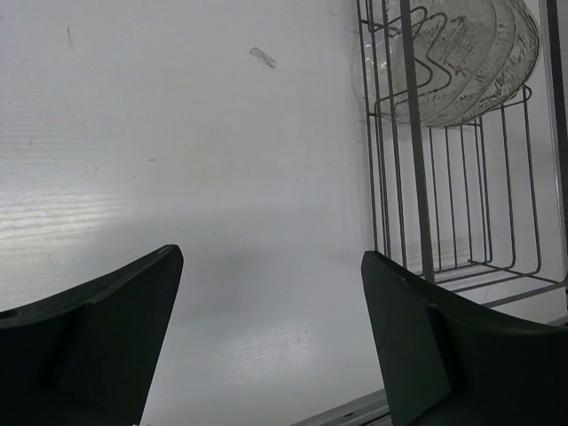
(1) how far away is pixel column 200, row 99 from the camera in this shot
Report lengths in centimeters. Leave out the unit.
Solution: 32.8
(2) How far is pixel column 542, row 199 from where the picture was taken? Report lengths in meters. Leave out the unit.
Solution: 0.585
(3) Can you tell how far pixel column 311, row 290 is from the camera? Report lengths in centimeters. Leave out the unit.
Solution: 37.4
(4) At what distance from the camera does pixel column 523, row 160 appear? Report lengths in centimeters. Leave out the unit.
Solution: 56.4
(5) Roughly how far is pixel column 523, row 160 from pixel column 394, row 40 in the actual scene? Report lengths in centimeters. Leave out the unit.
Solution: 32.3
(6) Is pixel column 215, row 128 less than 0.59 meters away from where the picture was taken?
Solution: Yes.
